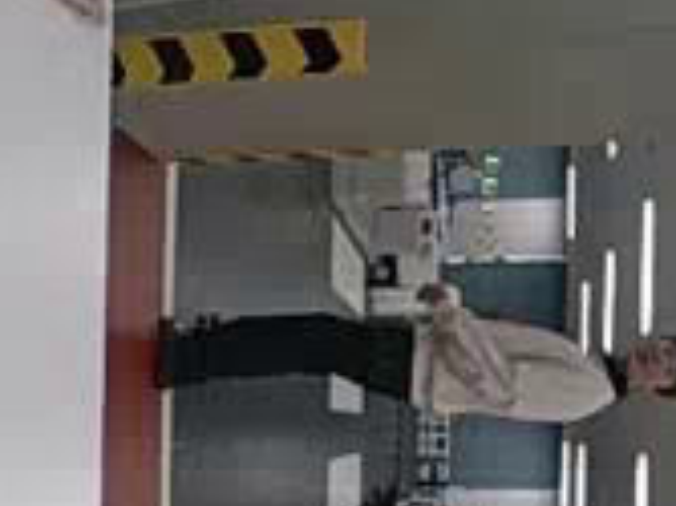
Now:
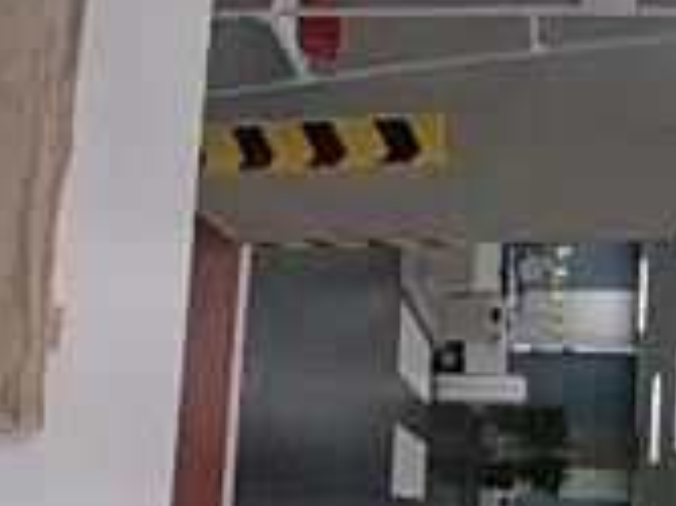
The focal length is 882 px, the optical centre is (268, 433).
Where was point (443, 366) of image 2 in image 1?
[377, 280]
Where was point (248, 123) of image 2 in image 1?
[167, 35]
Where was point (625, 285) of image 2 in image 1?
[554, 192]
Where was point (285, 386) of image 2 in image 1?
[219, 305]
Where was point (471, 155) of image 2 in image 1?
[392, 63]
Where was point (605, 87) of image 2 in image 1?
out of view
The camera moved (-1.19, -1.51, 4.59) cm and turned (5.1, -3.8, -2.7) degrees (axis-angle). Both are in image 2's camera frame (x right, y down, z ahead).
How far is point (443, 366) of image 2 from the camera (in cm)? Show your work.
Same point in image 1: (377, 280)
Lens distortion: small
Corrected for the turn = (377, 280) rotated by (-5.1, 3.8, 2.7) degrees = (441, 365)
Parallax in x = 441 - 443 = -2 px, too small to triangulate
Depth by eye ≈ 925.8 cm
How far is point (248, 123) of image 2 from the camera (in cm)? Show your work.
Same point in image 1: (167, 35)
Lens distortion: small
Corrected for the turn = (167, 35) rotated by (-5.1, 3.8, 2.7) degrees = (245, 125)
Parallax in x = 245 - 248 = -3 px, too small to triangulate
Depth by eye ≈ 228.3 cm
